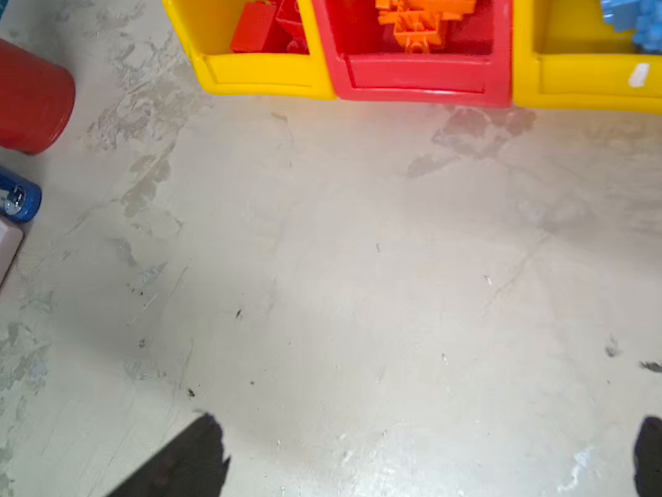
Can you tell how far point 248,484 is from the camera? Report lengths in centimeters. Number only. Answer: 31.9
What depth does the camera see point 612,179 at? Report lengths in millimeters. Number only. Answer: 220
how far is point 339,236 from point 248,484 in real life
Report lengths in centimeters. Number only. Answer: 16.9
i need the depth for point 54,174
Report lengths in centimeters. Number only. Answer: 48.4
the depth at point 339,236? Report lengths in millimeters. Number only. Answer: 311
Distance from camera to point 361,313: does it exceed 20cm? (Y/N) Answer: Y.
